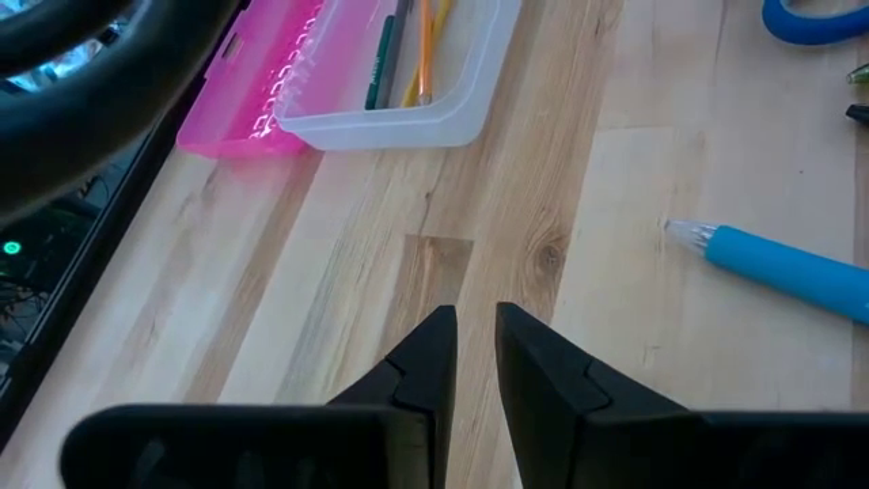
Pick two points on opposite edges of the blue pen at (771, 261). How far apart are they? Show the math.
Physical span: about 1.3 cm
Endpoints: (763, 284), (779, 243)
Span in pixels = sqrt((779 - 763)^2 + (284 - 243)^2) = 44 px
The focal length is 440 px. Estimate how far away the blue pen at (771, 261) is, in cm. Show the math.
Depth = focal length * physical span / span in pixels = 440 * 1.3 / 44 = 13.0 cm
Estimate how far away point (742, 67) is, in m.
0.175
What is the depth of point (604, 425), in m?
0.053
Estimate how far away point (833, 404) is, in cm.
12.2
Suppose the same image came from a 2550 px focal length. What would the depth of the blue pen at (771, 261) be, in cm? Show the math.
Depth = focal length * physical span / span in pixels = 2550 * 1.3 / 44 = 75.3 cm
